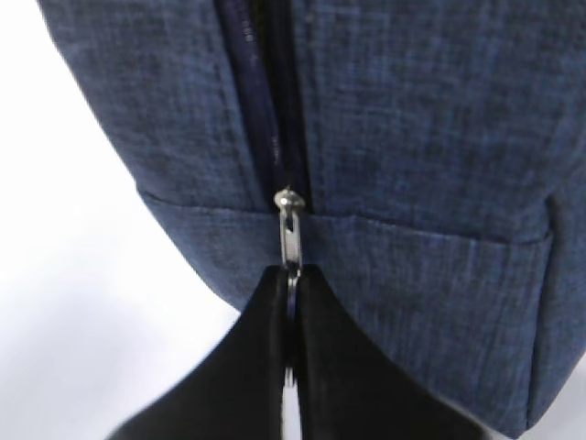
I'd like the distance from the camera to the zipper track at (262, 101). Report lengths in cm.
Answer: Approximately 9 centimetres
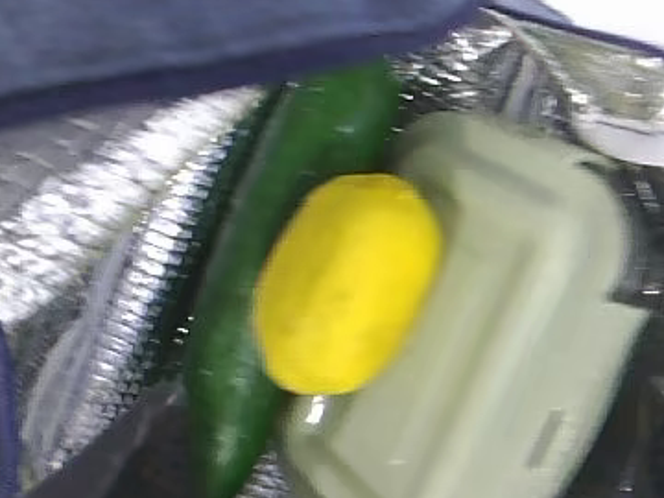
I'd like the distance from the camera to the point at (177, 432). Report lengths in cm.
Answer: Approximately 11 centimetres
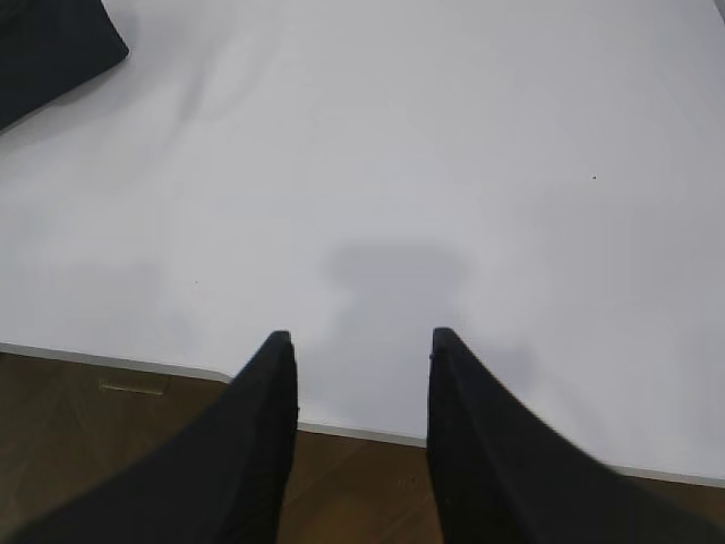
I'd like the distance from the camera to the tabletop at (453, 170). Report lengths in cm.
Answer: Approximately 48 centimetres
